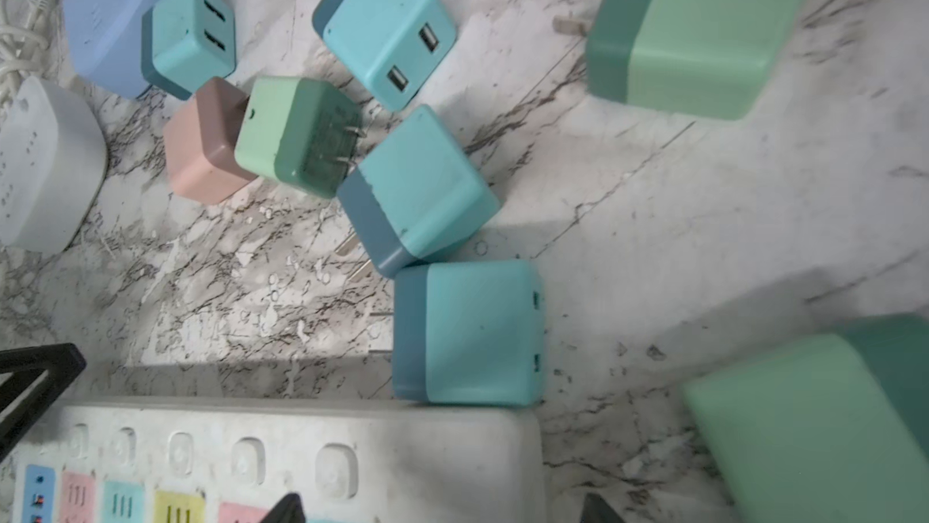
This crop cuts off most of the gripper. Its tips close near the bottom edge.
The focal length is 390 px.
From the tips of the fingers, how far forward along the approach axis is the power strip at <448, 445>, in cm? About 1.5 cm along the axis.
